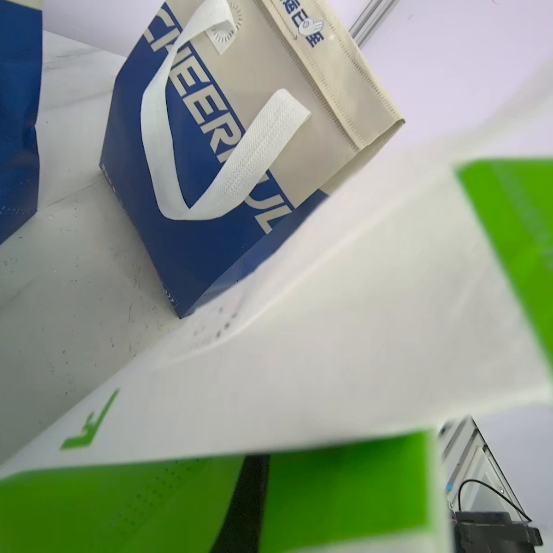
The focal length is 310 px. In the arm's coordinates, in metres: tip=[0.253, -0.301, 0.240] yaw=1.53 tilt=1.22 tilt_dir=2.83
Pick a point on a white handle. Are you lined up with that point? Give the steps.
White handle: pixel (280, 118)
Spot straight below the gripper: (102, 498)
Offset right in the image ≈ 0.001 m
Offset up in the image ≈ 0.180 m
Image right, in the arm's axes = (cos(yaw), sin(yaw)) = (cos(1.53), sin(1.53)) = (0.041, 0.999)
Image up, in the arm's axes = (-sin(yaw), cos(yaw)) = (-0.999, 0.041)
Move = offset right × image right + offset up × image up = 0.001 × (0.041, 0.999) + 0.180 × (-0.999, 0.041) = (-0.180, 0.008) m
New position = tip + move = (0.253, -0.301) + (-0.180, 0.008) = (0.073, -0.293) m
Distance to move = √((-0.180)² + 0.008²) = 0.180 m
Lined up (within 0.02 m)? 0.180 ≥ 0.02, so no
